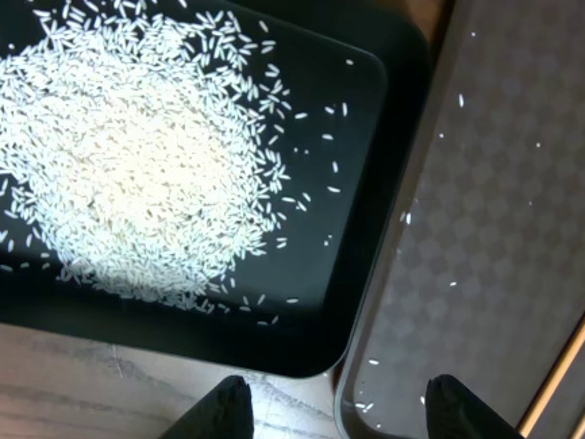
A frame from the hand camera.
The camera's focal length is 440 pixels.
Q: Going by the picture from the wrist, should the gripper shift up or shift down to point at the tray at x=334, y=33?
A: up
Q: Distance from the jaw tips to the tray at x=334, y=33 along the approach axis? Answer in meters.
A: 0.18 metres
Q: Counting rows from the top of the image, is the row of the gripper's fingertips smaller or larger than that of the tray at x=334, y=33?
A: larger
